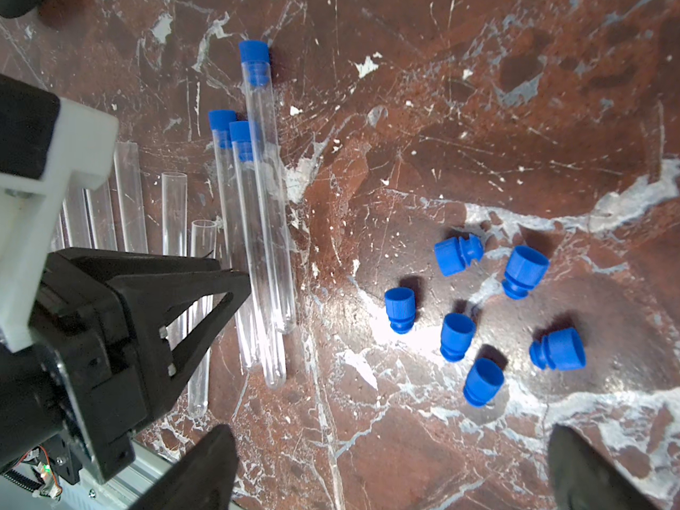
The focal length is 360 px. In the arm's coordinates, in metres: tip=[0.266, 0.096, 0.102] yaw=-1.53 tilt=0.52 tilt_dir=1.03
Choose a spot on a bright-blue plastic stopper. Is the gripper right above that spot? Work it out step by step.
Bright-blue plastic stopper: at (459, 327)
Where the gripper would land: (473, 308)
Offset right in the picture ≈ -0.003 m
Offset up in the picture ≈ -0.006 m
Picture right, in the arm's axes = (cos(yaw), sin(yaw)) = (cos(-1.53), sin(-1.53)) = (0.041, -0.999)
Picture up, in the arm's axes = (-sin(yaw), cos(yaw)) = (0.999, 0.041)
Move = offset right × picture right + offset up × picture up = -0.003 × (0.041, -0.999) + (-0.006) × (0.999, 0.041) = (-0.006, 0.003) m
New position = tip + move = (0.266, 0.096) + (-0.006, 0.003) = (0.260, 0.099) m
Length of the move = √((-0.006)² + 0.003²) = 0.007 m
Lined up (within 0.02 m)? 0.007 < 0.02, so yes
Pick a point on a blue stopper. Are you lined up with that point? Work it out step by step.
Blue stopper: at (527, 263)
Where the gripper would land: (473, 308)
Offset right in the picture ≈ 0.025 m
Offset up in the picture ≈ 0.028 m
Picture right, in the arm's axes = (cos(yaw), sin(yaw)) = (cos(-1.53), sin(-1.53)) = (0.041, -0.999)
Picture up, in the arm's axes = (-sin(yaw), cos(yaw)) = (0.999, 0.041)
Move = offset right × picture right + offset up × picture up = 0.025 × (0.041, -0.999) + 0.028 × (0.999, 0.041) = (0.029, -0.024) m
New position = tip + move = (0.266, 0.096) + (0.029, -0.024) = (0.295, 0.072) m
Length of the move = √(0.029² + (-0.024)²) = 0.038 m
Lined up (within 0.02 m)? 0.038 ≥ 0.02, so no
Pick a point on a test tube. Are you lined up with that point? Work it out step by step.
Test tube: at (253, 49)
Where the gripper would land: (473, 308)
Offset right in the picture ≈ -0.122 m
Offset up in the picture ≈ 0.123 m
Picture right, in the arm's axes = (cos(yaw), sin(yaw)) = (cos(-1.53), sin(-1.53)) = (0.041, -0.999)
Picture up, in the arm's axes = (-sin(yaw), cos(yaw)) = (0.999, 0.041)
Move = offset right × picture right + offset up × picture up = -0.122 × (0.041, -0.999) + 0.123 × (0.999, 0.041) = (0.118, 0.127) m
New position = tip + move = (0.266, 0.096) + (0.118, 0.127) = (0.384, 0.223) m
Length of the move = √(0.118² + 0.127²) = 0.173 m
Lined up (within 0.02 m)? 0.173 ≥ 0.02, so no
